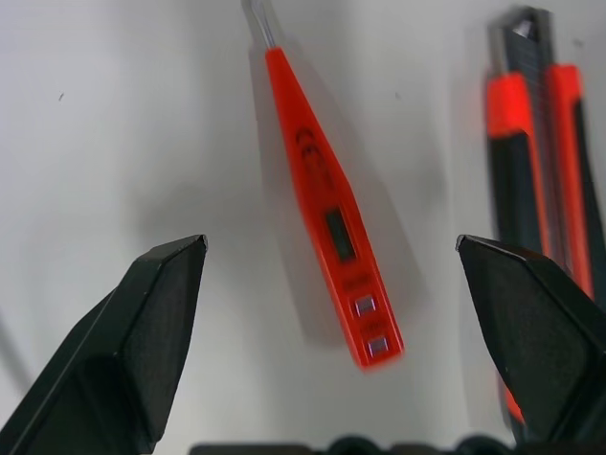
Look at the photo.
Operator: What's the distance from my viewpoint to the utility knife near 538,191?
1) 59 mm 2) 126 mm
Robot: 2
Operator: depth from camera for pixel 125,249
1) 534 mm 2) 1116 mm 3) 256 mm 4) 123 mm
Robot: 4
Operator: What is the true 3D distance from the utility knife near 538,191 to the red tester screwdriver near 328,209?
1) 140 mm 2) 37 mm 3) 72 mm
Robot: 3
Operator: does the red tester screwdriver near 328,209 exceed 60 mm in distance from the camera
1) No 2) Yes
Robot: 2
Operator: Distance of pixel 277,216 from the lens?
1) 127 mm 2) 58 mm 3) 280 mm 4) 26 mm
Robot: 1
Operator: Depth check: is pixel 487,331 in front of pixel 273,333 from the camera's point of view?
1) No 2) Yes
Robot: 2
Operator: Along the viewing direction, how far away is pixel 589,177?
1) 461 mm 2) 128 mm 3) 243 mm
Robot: 2
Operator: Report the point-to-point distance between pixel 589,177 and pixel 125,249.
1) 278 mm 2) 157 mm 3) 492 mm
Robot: 2
